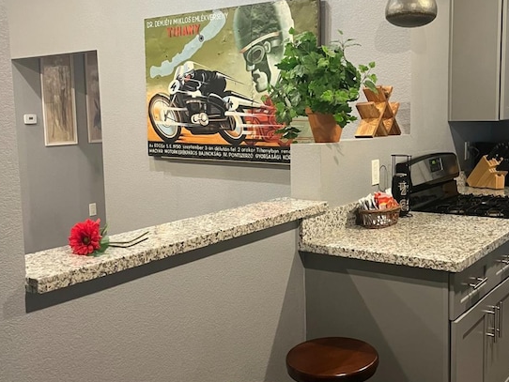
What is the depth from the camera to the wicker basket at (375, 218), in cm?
263.9
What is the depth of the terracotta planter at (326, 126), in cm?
256.8
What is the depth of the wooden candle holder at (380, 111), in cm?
297.3
